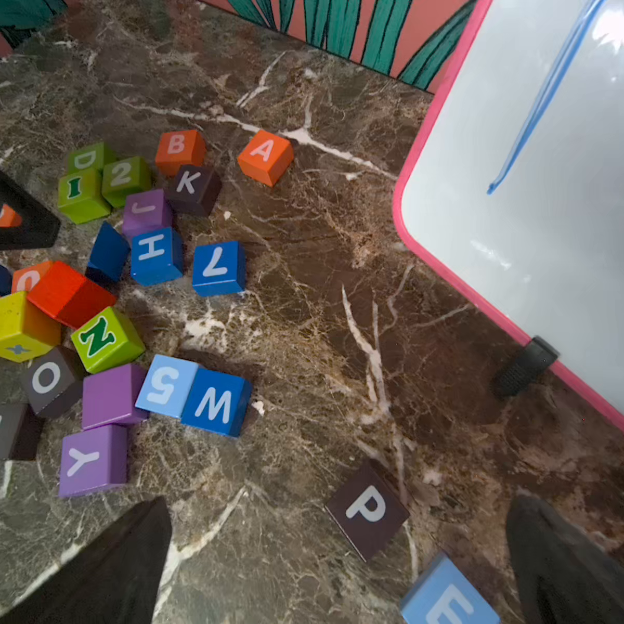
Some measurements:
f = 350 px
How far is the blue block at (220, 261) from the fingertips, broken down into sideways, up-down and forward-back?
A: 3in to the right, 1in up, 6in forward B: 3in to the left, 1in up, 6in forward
B: 3in to the left, 1in up, 6in forward
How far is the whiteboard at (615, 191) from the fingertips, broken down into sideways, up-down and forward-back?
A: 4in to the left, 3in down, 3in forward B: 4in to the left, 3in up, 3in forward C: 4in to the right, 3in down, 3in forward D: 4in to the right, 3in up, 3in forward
D: 4in to the right, 3in up, 3in forward
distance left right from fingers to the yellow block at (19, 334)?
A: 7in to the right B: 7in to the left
B: 7in to the left
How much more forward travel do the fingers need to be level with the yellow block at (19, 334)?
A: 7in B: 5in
B: 5in
